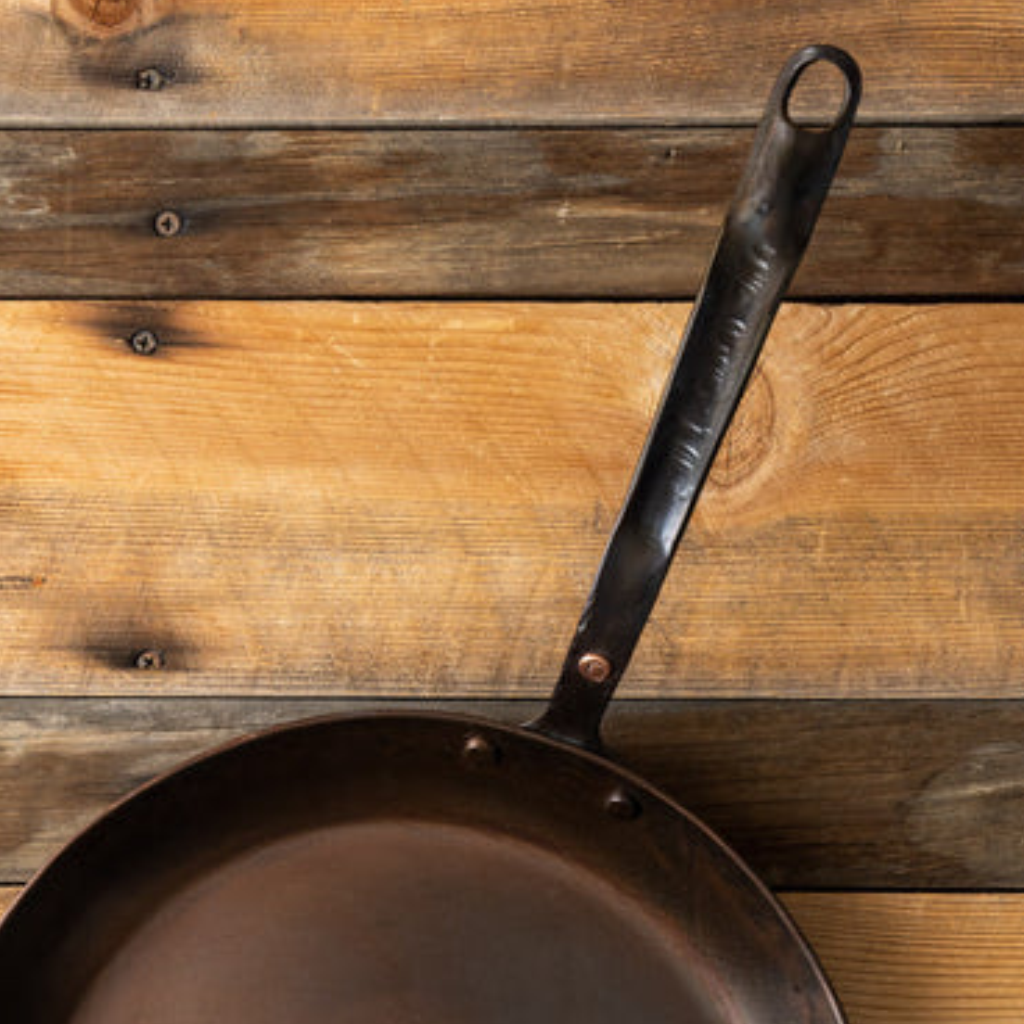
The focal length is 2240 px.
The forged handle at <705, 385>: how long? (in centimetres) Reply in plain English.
Approximately 20.4 cm.
